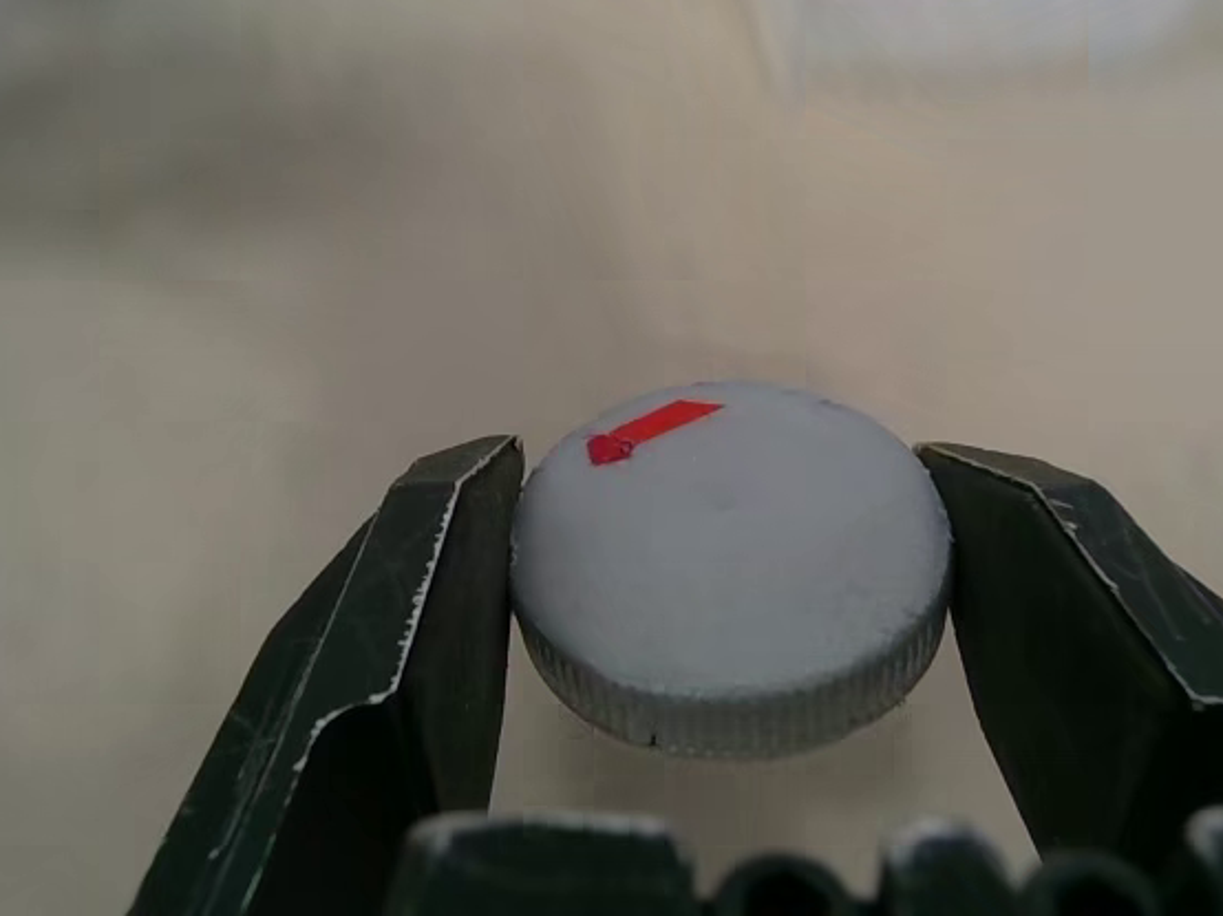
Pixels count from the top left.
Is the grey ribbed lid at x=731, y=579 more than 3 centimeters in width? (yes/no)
yes
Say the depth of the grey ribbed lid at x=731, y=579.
8 centimeters
